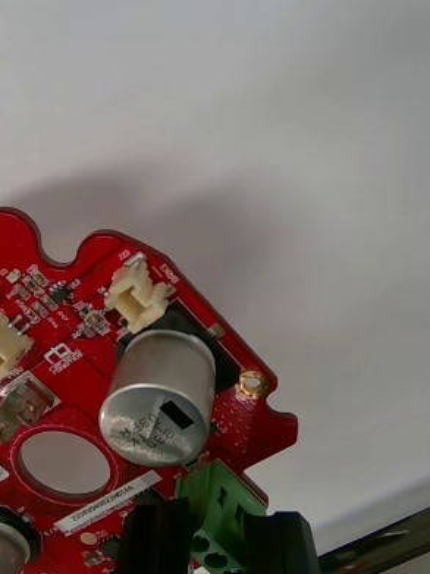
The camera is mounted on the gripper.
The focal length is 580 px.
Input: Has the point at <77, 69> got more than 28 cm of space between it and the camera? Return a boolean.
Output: false
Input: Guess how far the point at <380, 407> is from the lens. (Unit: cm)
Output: 16
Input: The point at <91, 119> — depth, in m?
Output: 0.12
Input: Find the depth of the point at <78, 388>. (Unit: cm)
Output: 11
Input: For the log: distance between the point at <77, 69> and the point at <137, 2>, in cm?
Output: 2
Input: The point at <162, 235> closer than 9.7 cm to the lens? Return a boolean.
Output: false
